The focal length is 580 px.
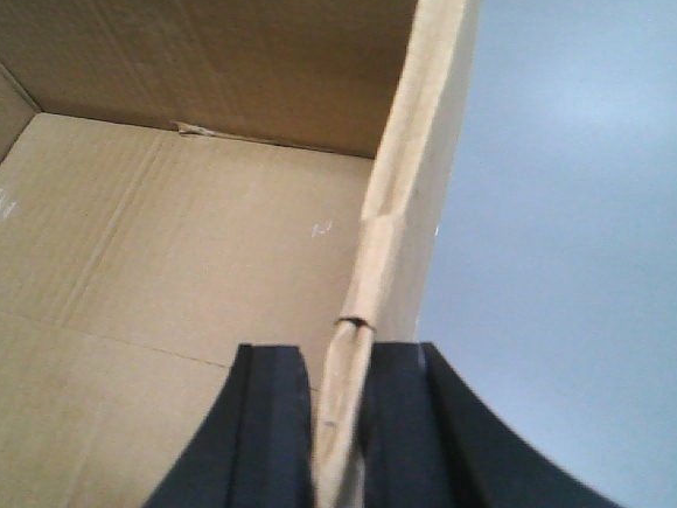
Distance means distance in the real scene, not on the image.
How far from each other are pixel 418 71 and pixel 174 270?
25.3cm

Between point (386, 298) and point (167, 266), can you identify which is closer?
point (386, 298)

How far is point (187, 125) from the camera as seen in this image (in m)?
0.372

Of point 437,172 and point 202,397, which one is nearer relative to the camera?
point 437,172

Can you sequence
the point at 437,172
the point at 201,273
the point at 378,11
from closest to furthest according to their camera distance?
the point at 437,172, the point at 378,11, the point at 201,273

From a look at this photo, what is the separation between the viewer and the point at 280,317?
31.4 cm

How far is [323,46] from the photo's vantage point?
276 mm

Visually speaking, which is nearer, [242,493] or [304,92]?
[242,493]

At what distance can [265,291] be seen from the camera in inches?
12.67

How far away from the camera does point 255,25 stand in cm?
27.4

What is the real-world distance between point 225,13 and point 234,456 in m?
0.244

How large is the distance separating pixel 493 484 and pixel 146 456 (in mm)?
256

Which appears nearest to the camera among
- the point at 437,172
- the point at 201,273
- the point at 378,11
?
the point at 437,172

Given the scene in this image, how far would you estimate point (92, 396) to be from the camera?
0.305 m

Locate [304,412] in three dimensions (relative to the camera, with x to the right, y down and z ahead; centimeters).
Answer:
(-0.5, 2.4, 9.0)

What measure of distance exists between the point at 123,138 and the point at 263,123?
0.106 metres

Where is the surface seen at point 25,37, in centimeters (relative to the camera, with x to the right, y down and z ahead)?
(-18.3, -12.6, 33.0)

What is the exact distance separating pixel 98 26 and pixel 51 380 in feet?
0.628

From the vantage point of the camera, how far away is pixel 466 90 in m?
0.180

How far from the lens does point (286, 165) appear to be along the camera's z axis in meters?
0.357

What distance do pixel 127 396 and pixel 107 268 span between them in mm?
80

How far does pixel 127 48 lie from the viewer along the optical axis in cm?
31.5

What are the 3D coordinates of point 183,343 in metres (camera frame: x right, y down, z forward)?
(-0.083, 0.048, 0.313)
